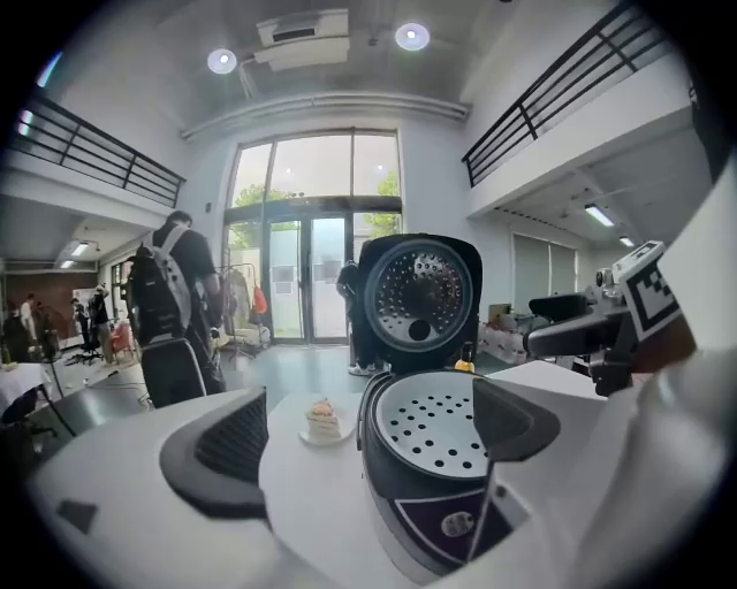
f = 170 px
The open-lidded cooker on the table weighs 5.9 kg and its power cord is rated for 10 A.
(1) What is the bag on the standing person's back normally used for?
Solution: Carrying belongings
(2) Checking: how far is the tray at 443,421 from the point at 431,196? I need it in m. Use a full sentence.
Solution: The real-world distance between the tray at 443,421 and the point at 431,196 is approximately 3.37 meters.
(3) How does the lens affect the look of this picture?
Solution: Strong fisheye distortion with dark corners
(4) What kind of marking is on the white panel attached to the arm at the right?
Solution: It has a blocky black-and-white square pattern, like a printed visual marker.
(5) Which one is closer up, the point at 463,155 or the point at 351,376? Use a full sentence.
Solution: Between the point at 463,155 and the point at 351,376, the one more in the foreground is the point at 351,376.
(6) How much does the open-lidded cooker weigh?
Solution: 5.9 kg
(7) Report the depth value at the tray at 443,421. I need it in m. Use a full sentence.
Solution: The tray at 443,421 has a depth from the camera of 0.24 meters.
